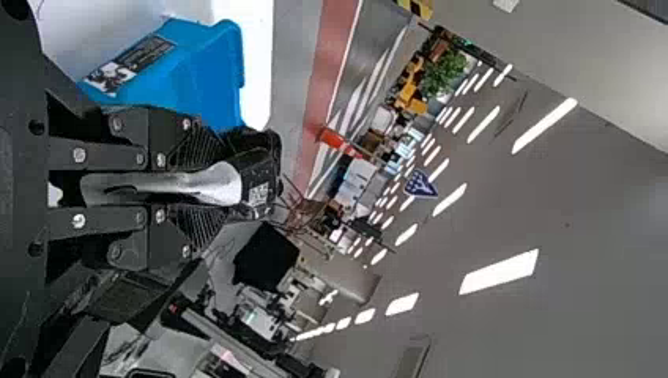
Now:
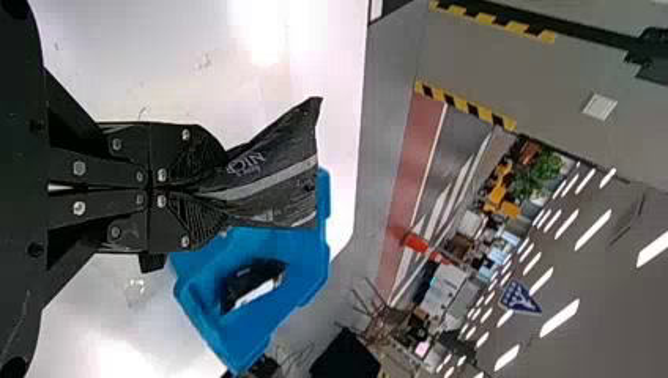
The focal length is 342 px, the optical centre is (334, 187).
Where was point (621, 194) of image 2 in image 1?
[509, 91]
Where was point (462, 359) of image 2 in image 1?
[370, 240]
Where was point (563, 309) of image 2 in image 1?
[453, 192]
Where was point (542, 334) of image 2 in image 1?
[435, 214]
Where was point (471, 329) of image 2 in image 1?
[379, 215]
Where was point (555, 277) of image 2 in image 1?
[450, 167]
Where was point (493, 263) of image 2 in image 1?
[400, 157]
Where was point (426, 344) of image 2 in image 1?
[339, 230]
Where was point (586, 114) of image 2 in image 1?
[496, 6]
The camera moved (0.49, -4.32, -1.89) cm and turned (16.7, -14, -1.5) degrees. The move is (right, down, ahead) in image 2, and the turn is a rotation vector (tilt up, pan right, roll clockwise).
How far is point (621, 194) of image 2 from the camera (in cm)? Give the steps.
Same point in image 1: (509, 91)
Lens distortion: small
Without the rotation = (509, 91) rotated by (-16.7, 14, 1.5) degrees = (624, 192)
Parallax in x = 624 - 621 = 3 px, too small to triangulate
Depth by eye: about 573.1 cm
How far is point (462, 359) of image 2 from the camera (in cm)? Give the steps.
Same point in image 1: (370, 240)
Lens distortion: small
Without the rotation = (370, 240) rotated by (-16.7, 14, 1.5) degrees = (464, 360)
Parallax in x = 464 - 462 = 2 px, too small to triangulate
Depth by eye: about 737.4 cm
